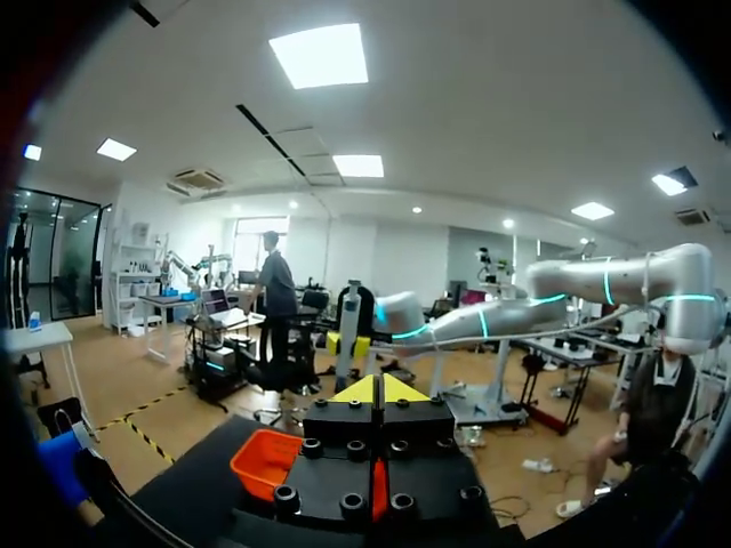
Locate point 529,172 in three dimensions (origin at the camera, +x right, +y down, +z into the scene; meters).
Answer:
(1.865, -1.388, 2.313)

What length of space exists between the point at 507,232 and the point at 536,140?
3542mm

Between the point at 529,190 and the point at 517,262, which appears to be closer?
the point at 529,190

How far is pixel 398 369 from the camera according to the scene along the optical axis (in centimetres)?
242.3

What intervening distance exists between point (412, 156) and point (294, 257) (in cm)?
357.0

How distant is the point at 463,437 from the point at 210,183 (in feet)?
15.48

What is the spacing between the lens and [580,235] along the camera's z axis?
3802 millimetres

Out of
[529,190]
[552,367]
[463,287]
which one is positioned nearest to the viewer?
[529,190]

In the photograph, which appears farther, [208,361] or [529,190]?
[529,190]

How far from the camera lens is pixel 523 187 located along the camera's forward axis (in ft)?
9.01

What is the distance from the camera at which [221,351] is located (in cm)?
210.6

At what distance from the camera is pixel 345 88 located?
1.40 metres

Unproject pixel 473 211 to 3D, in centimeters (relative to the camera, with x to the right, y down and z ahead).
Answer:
(169.9, -131.2, 391.6)

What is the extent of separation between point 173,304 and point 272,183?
7.946 feet

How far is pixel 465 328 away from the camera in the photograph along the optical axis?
55.0 centimetres

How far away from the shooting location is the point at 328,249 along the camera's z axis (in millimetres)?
5123

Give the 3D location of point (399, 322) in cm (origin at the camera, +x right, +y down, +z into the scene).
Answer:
(5.2, 8.8, 57.4)

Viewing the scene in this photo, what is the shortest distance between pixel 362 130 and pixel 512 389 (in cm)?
340.7

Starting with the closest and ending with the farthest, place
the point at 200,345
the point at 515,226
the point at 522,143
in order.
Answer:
the point at 522,143, the point at 200,345, the point at 515,226

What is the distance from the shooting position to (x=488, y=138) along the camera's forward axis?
187.6cm

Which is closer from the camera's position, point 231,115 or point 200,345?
point 231,115

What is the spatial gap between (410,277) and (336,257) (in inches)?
64.76

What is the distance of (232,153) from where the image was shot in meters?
2.27
